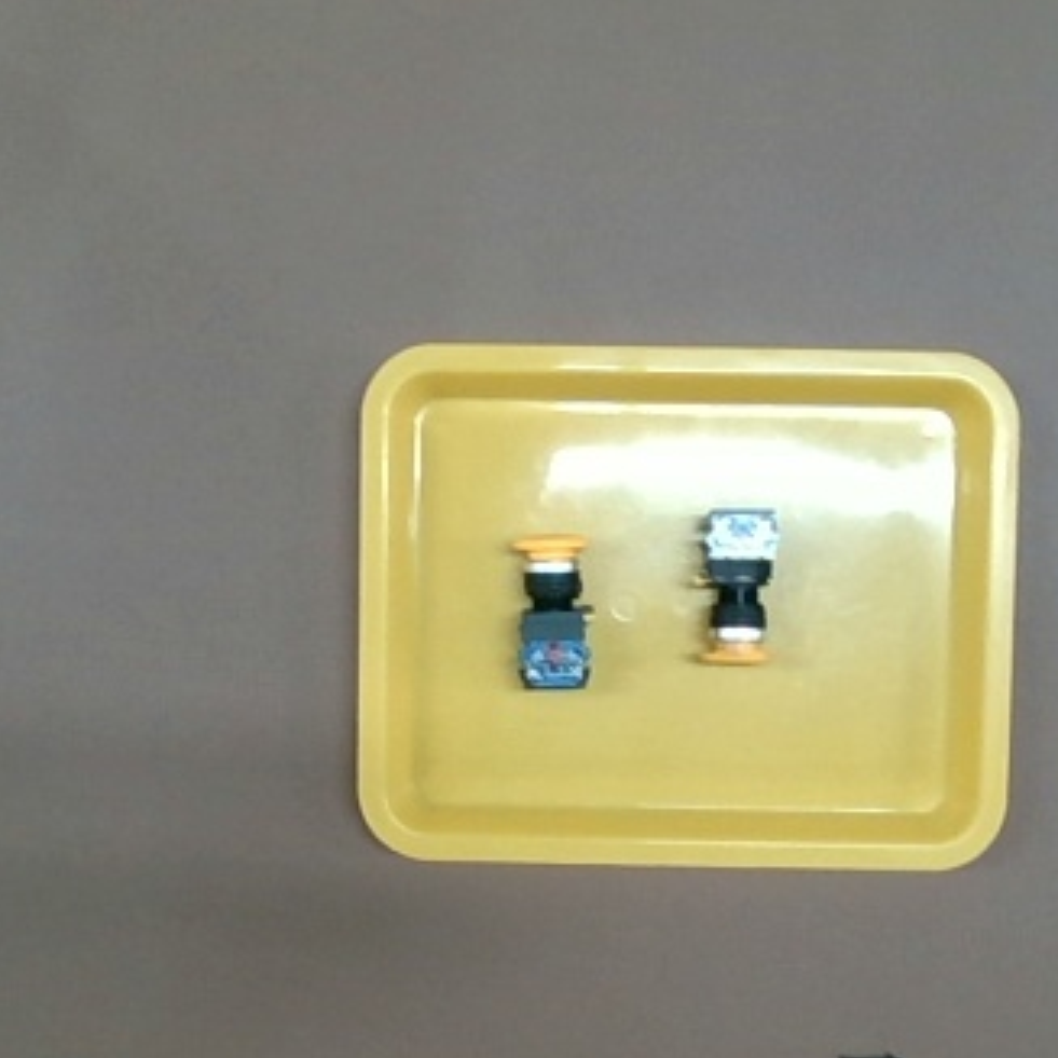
Can I get the width of the yellow tray? Answer: Approximately 33.4 centimetres
